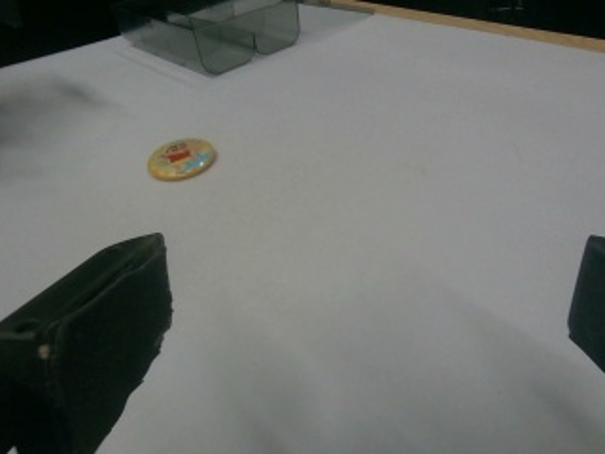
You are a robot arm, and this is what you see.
[INFO] sensor-to-point 256,248 distance (mm): 209
[INFO] point 14,197 range from camera (mm): 273
[INFO] nearest to cam (point 16,59|point 515,426): point 515,426
[INFO] estimated depth of point 250,422 (mm): 144
[INFO] point 190,261 camera depth (mm): 208
[INFO] Distance (point 515,426, point 14,197) (mm): 303
[INFO] point 481,243 distance from lens (mm): 192
